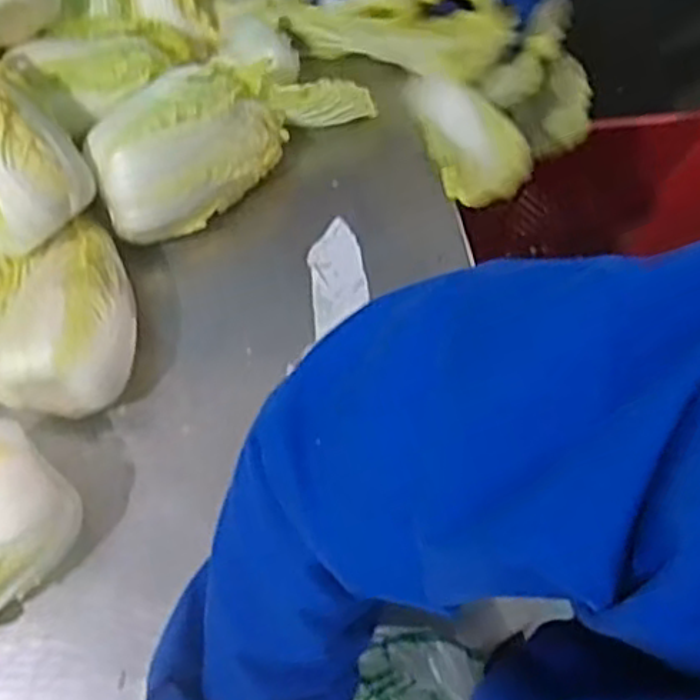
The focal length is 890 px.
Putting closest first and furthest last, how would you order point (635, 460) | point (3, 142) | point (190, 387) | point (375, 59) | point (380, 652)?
1. point (635, 460)
2. point (380, 652)
3. point (3, 142)
4. point (190, 387)
5. point (375, 59)

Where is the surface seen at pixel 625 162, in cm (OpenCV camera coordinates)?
(45.3, -30.9, 143.0)

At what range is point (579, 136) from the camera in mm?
985

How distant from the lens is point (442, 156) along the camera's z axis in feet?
2.631

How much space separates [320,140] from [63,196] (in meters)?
0.250

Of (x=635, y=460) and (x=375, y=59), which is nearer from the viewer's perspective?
(x=635, y=460)

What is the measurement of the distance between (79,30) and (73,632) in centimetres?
50.1

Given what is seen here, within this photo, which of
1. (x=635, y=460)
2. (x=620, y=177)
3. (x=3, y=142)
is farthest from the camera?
(x=620, y=177)

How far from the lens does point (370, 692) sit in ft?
1.883

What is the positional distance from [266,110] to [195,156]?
8.0 centimetres

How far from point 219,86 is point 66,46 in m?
0.135

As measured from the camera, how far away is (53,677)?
26.71 inches

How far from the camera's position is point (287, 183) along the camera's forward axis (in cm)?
79.9

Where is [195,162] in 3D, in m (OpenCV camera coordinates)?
(-0.126, -0.153, 0.714)

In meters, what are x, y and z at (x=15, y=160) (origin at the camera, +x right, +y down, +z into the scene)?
(-0.245, -0.139, 0.648)

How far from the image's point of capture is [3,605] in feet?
2.117

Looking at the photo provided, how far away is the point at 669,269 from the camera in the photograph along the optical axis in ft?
0.676

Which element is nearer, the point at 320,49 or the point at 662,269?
the point at 662,269

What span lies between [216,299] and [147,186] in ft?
0.373

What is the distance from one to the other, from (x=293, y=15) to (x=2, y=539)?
51.5 centimetres

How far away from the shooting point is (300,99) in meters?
0.764

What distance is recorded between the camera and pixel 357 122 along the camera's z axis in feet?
2.677
